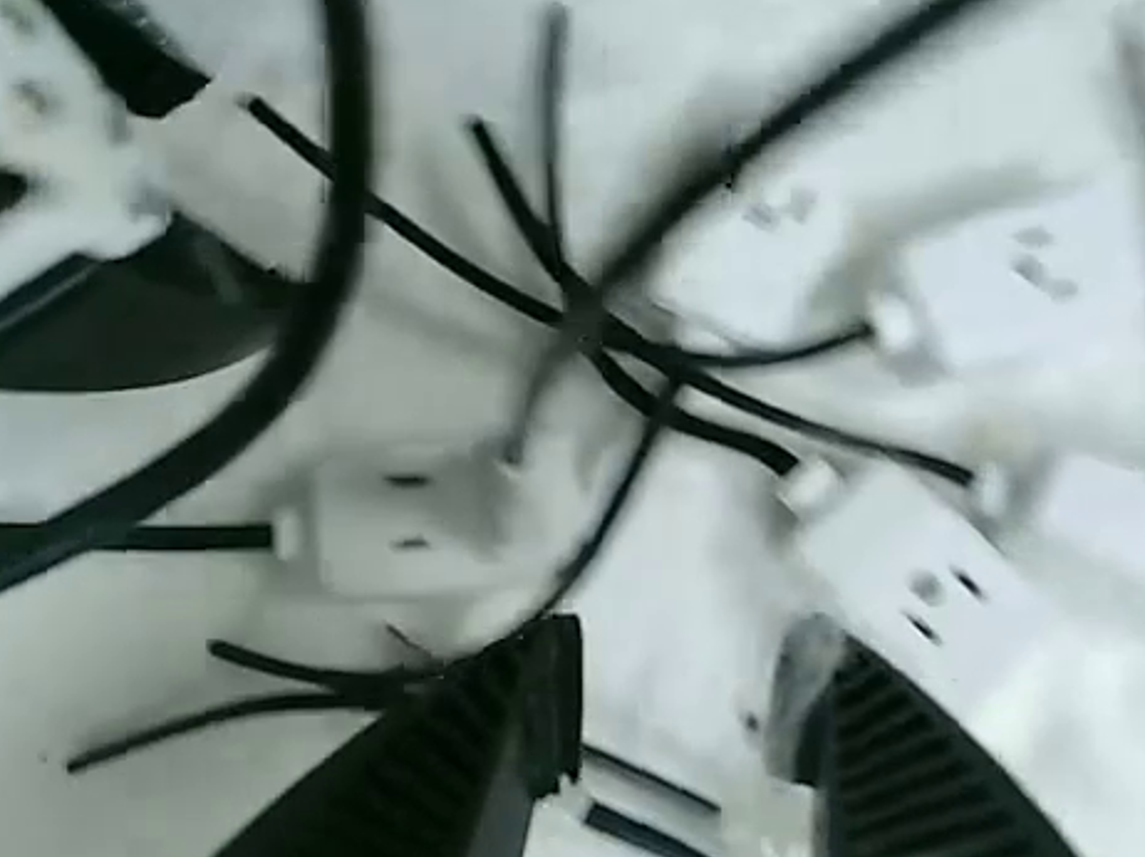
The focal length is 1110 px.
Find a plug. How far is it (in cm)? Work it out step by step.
Location: (898, 565)
Opposite edges: (793, 475), (1015, 669)
Span in pixels = √((1015 - 793)² + (669 - 475)²) = 295 px
Physical span ≈ 5.3 cm
Distance from the camera = focal length × physical span / span in pixels = 1110 × 5.3 / 295 = 19.9 cm
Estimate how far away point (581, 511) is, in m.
0.220
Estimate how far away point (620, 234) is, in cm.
23.0
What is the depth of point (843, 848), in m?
0.092
